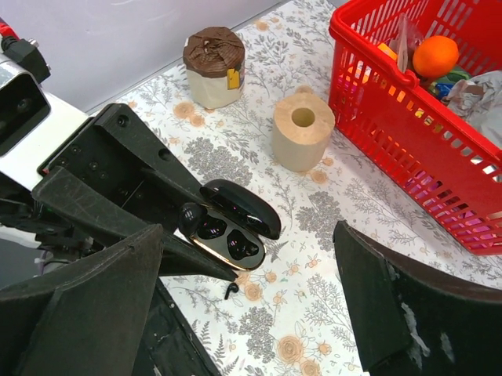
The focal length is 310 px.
- Compared with the jaws, is the tan tape roll @ (303,119) on the left or the right?
- Right
- Under 30 cm from my fingertips to the red basket @ (443,164)? (Y/N)
- N
- Tell me the along-axis distance from the gripper's tips to the tan tape roll @ (303,119). (in cm)
- 36.6 cm
